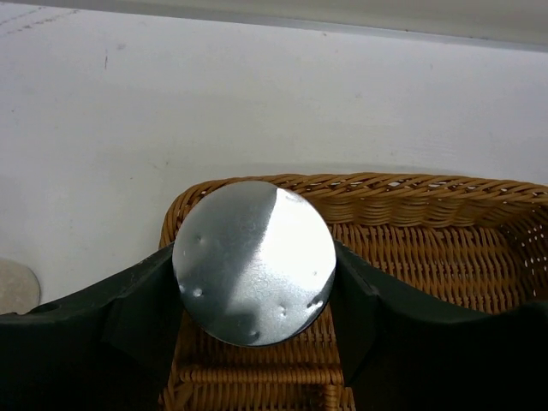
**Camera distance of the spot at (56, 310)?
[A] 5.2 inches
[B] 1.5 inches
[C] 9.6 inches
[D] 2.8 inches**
D

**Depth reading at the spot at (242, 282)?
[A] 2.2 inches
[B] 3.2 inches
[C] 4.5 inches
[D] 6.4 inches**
C

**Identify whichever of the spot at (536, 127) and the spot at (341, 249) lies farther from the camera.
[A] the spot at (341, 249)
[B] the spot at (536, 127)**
B

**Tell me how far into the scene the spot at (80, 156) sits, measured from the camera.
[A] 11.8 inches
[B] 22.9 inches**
A

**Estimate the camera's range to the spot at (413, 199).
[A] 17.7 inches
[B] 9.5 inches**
B

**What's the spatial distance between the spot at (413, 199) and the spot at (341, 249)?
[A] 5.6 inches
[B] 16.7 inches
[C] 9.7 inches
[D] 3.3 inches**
A

